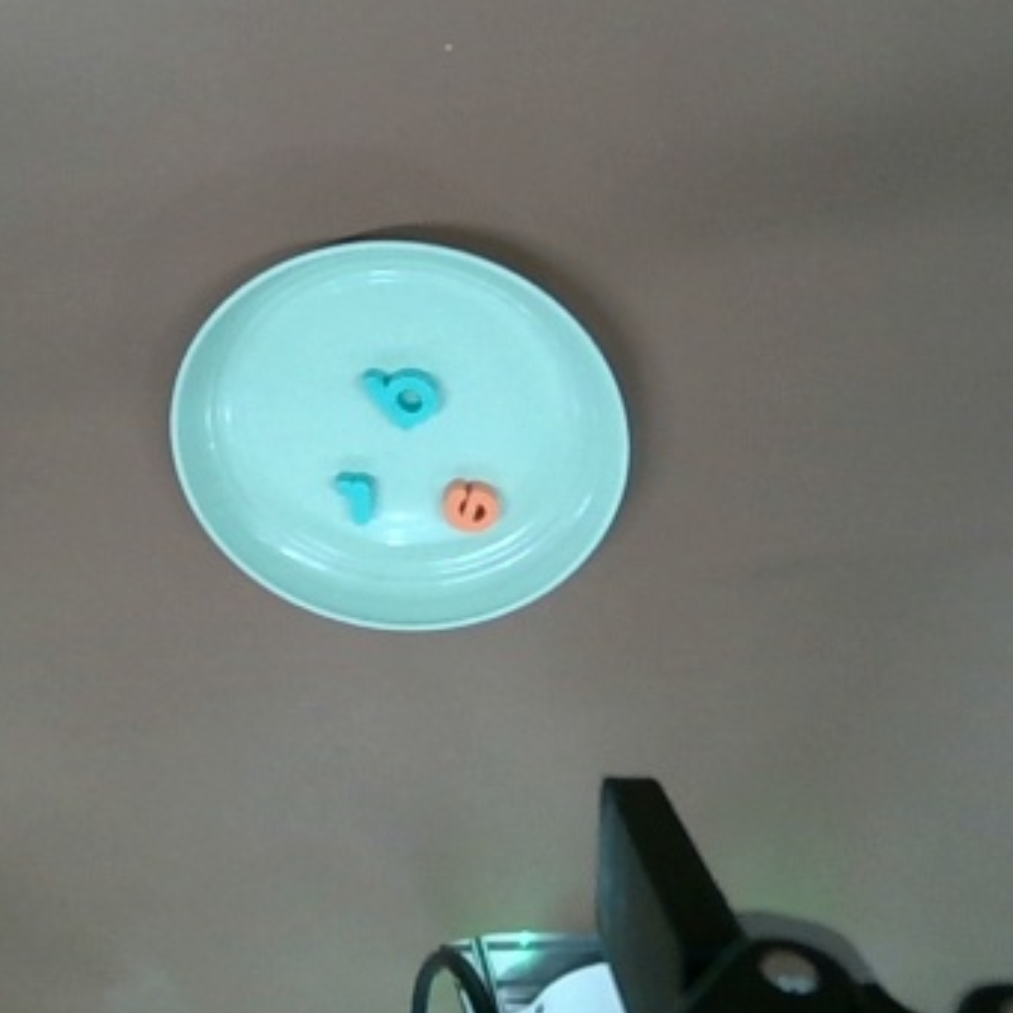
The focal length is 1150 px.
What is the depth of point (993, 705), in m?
0.55
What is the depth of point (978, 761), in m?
0.57
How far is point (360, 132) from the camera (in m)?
0.45
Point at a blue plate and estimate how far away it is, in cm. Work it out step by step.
Position in the image: (277, 417)
Endpoints: (173, 435), (628, 435)
Span in pixels = 628 − 173 = 455 px
True span ≈ 19.6 cm
Depth = focal length × true span ÷ span in pixels = 1150 × 19.6 ÷ 455 = 49.5 cm
